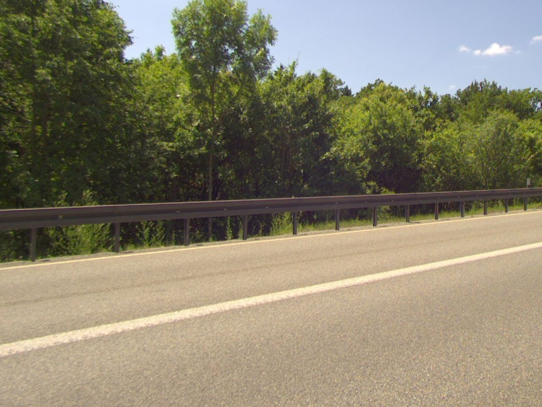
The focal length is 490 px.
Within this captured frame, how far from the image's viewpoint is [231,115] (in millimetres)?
19181

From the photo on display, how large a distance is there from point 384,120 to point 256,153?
6.19 m

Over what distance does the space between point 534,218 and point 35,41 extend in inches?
582

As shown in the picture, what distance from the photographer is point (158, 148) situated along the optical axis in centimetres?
1695

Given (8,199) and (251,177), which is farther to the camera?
(251,177)

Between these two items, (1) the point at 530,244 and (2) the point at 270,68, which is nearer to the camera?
(1) the point at 530,244

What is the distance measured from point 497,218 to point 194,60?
11329mm

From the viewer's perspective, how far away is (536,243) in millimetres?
9025

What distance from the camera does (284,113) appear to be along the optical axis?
58.8 feet

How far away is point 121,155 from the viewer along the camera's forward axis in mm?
16297

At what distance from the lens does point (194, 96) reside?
17.1 m

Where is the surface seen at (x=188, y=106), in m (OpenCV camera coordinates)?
(-3.13, -3.58, 19.08)

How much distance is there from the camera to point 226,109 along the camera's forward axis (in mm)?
18402

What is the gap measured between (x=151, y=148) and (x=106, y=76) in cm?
271

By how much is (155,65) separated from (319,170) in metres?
12.8

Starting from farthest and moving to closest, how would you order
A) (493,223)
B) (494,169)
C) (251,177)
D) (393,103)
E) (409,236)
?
(494,169) > (393,103) > (251,177) > (493,223) > (409,236)

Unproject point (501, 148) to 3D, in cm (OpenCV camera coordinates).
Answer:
(1378, -311, 2754)

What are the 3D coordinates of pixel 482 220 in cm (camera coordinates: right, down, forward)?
(593, 48, 1306)

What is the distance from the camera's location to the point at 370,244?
9.21 metres

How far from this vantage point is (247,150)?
69.0 feet

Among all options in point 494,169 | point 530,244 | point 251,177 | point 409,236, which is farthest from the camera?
point 494,169

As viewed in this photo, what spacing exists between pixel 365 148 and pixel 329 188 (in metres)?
2.82

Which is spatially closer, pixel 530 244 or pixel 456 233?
pixel 530 244
